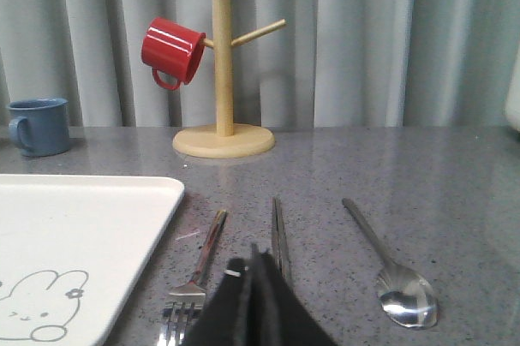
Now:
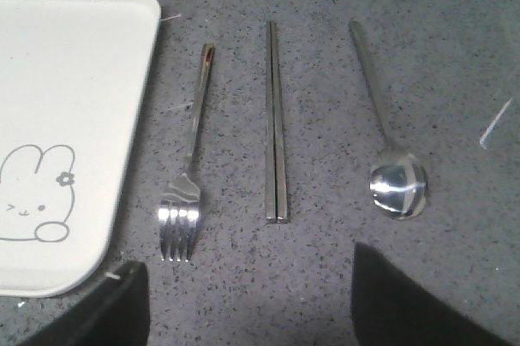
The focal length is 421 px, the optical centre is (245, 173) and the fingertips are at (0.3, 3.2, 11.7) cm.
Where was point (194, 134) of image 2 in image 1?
[204, 258]
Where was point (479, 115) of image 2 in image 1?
[474, 254]
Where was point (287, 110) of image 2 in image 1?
[292, 249]
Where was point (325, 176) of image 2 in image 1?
[332, 295]
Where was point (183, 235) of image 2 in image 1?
[185, 331]
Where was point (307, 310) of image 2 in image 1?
out of view
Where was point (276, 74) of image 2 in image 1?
[281, 227]
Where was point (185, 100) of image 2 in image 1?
[198, 243]
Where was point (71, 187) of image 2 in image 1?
[78, 300]
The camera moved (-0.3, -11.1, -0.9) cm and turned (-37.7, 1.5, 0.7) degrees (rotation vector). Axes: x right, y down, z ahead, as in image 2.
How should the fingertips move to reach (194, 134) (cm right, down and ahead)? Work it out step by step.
In image 1: (204, 258)
Lens distortion: small
With the camera's turn undone = (204, 258) rotated by (37.7, -1.5, -0.7) degrees = (187, -34)
Disparity in y = -34 - 134 = -168 px
Pixels from centre = -34 - 173 = -207 px
Depth = (focal length * move down - pixels from centre * move ahead) / disparity = (421 * (-11.1) - (-207) * (-0.9)) / (-168) = (-4673.1 - 186.3) / (-168) = -4859.4 / (-168) = 28.9 cm
Right of the camera = (x - centre x) * depth / focal length = (194 - 245) * 28.9 / 421 = -3.5 cm
Down from the camera = (y - centre y) * depth / focal length = (134 - 173) * 28.9 / 421 = -2.7 cm
Offset = (right, down, depth) - fingertips = (-3.5, -2.7, 28.9) - (0.3, 3.2, 11.7) = (-3.8, -5.9, 17.2) cm
Between the fingers? no
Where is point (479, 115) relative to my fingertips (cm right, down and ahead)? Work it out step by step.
In image 1: (474, 254)
Lens distortion: small
With the camera's turn undone = (474, 254) rotated by (37.7, -1.5, -0.7) degrees = (481, -42)
Disparity in y = -42 - 115 = -157 px
Pixels from centre = -42 - 173 = -215 px
Depth = (focal length * move down - pixels from centre * move ahead) / disparity = (421 * (-11.1) - (-215) * (-0.9)) / (-157) = (-4673.1 - 193.5) / (-157) = -4866.6 / (-157) = 31.0 cm
Right of the camera = (x - centre x) * depth / focal length = (479 - 245) * 31.0 / 421 = 17.2 cm
Down from the camera = (y - centre y) * depth / focal length = (115 - 173) * 31.0 / 421 = -4.3 cm
Offset = (right, down, depth) - fingertips = (17.2, -4.3, 31.0) - (0.3, 3.2, 11.7) = (16.9, -7.5, 19.3) cm
Between the fingers? no
